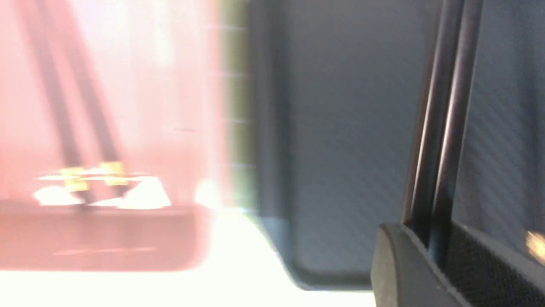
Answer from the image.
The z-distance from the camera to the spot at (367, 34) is 34.2 cm.
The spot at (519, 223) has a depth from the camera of 35.3 cm.
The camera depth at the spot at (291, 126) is 34.1 cm.
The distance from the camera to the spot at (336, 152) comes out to 34.3 cm.
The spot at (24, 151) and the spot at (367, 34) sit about 31.2 cm from each other.
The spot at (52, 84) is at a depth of 32.7 cm.
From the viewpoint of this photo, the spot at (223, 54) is 33.6 cm away.
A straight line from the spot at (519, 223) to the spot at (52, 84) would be 43.0 cm long.
